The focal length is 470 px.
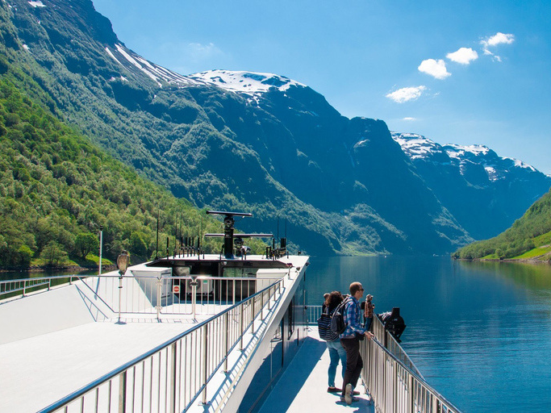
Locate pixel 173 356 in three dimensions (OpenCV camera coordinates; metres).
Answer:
(-0.98, 1.45, 4.52)

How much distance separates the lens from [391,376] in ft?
22.6

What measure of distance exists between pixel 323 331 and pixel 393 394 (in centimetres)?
214

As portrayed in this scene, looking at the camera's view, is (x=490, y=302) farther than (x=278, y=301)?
Yes

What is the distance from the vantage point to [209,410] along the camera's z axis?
5422mm

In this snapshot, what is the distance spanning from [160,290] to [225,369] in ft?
23.6

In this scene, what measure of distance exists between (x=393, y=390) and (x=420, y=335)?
36310 millimetres

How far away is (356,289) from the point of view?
26.3ft

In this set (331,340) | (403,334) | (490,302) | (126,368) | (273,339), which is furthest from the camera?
(490,302)

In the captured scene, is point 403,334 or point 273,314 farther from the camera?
point 403,334

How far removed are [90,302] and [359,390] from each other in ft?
24.0

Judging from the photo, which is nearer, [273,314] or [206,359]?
[206,359]

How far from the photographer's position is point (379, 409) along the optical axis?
790cm

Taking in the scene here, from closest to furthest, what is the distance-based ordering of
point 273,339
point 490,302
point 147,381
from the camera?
point 147,381 < point 273,339 < point 490,302

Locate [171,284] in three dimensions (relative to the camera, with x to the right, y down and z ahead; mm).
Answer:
(-3487, 2625, 15708)

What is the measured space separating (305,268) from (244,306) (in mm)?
10545

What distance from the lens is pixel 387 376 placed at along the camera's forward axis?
711 centimetres

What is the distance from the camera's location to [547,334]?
38666 mm

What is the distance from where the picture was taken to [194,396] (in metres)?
5.32

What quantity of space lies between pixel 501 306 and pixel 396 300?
13.0m

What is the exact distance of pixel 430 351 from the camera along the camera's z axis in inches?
1337

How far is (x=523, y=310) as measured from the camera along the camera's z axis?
50.9m

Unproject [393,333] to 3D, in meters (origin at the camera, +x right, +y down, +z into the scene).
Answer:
(3.21, 3.48, 12.71)
